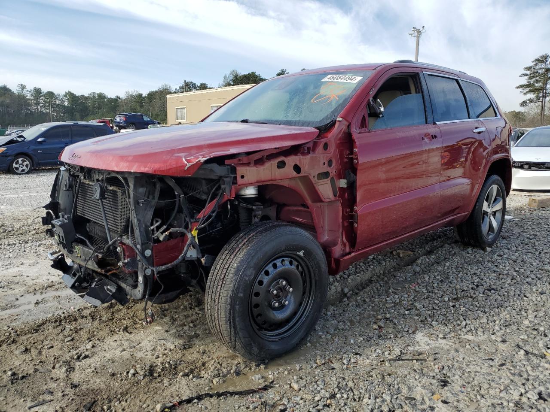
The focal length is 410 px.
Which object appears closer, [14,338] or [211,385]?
[211,385]

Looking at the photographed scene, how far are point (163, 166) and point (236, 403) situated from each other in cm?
139

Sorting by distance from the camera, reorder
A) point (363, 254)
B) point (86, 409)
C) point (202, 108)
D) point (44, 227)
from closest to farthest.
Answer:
point (86, 409) → point (363, 254) → point (44, 227) → point (202, 108)

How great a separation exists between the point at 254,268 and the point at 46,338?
1739mm

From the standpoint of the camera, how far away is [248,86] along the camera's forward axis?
32375 mm

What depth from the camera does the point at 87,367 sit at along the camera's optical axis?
2.66 metres

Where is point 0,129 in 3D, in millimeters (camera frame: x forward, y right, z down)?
(33031, -22163, -6196)

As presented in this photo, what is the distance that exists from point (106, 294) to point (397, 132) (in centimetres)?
254

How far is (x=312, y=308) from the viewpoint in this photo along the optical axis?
2910mm

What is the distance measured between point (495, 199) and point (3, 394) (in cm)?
529

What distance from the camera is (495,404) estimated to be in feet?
7.54

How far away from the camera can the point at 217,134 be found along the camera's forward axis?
2.65 m

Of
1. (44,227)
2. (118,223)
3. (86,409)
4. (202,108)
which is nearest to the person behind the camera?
(86,409)

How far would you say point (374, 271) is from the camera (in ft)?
14.2

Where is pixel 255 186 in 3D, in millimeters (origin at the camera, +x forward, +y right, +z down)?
(2652, -127, -130)

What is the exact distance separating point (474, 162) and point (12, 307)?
15.3ft

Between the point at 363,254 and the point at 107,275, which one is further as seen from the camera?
the point at 363,254

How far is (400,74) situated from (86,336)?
3.36m

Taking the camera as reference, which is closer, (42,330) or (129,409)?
(129,409)

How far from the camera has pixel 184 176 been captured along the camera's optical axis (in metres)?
2.43

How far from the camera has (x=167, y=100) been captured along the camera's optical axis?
150 ft

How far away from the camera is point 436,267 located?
4.41 m

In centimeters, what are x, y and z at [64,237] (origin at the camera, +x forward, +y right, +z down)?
(292, -150, 22)
